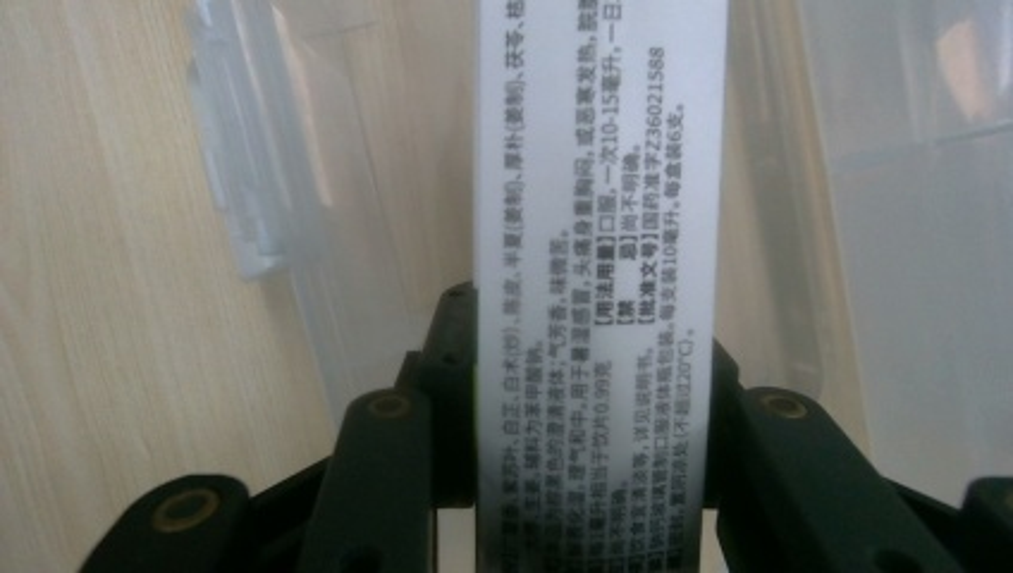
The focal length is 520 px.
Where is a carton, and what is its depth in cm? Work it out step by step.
Location: (598, 239)
Edge pixels: (476, 284), (715, 288)
Size in pixels = sqrt((715 - 476)^2 + (288 - 284)^2) = 239 px
Actual size: about 3.2 cm
Depth = focal length * actual size / size in pixels = 520 * 3.2 / 239 = 7.0 cm
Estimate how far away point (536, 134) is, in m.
0.065
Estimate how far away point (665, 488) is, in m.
0.073
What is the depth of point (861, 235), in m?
0.233
